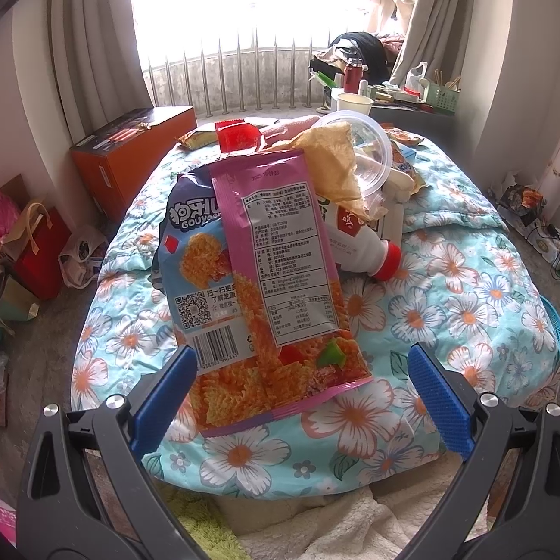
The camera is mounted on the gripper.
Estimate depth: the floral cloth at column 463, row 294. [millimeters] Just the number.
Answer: 265
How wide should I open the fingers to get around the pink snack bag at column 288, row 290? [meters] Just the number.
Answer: 0.08
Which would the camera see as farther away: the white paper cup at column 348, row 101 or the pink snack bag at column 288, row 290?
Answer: white paper cup
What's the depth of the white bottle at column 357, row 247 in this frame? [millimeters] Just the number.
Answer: 240
